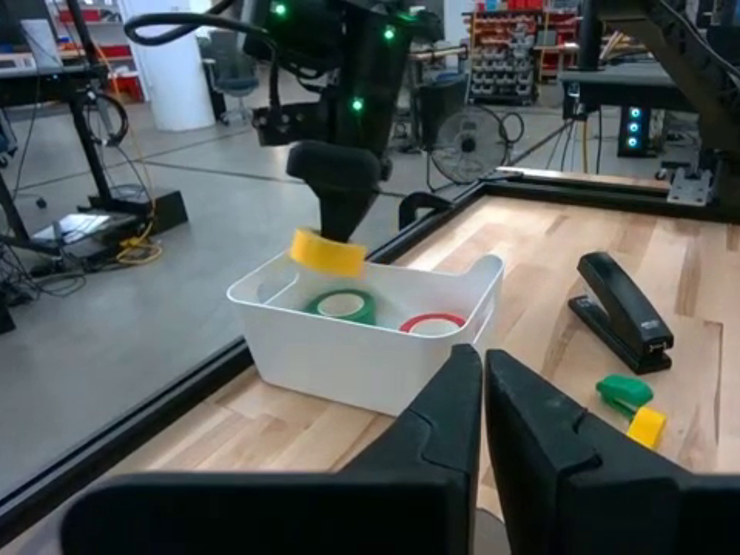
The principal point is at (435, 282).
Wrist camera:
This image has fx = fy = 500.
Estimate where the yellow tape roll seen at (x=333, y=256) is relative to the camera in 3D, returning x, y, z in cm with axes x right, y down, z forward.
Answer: (-8.7, -2.1, 42.5)
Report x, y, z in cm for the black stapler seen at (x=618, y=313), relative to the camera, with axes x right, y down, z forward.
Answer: (15.5, 2.7, 42.2)
